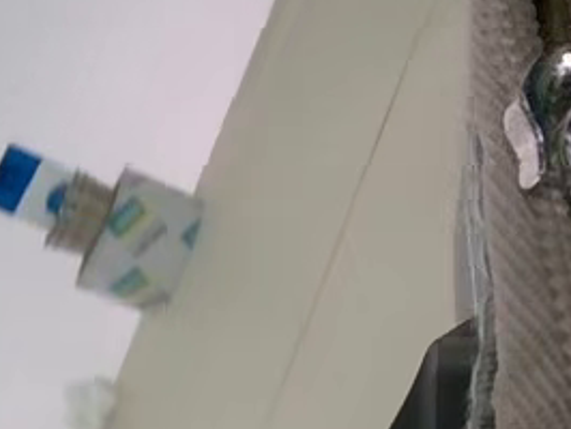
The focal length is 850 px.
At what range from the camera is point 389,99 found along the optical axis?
0.345 m

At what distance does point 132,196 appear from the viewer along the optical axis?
587 millimetres

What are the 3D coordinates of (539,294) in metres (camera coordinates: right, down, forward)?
(0.019, 0.006, 0.060)

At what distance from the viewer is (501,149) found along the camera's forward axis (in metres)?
0.066

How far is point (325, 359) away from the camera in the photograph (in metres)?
0.294

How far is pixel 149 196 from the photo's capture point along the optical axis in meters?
0.591

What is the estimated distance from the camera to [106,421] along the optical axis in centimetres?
61.9

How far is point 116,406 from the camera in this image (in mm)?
611

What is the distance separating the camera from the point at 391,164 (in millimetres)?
312

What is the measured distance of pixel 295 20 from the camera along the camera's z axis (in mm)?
600
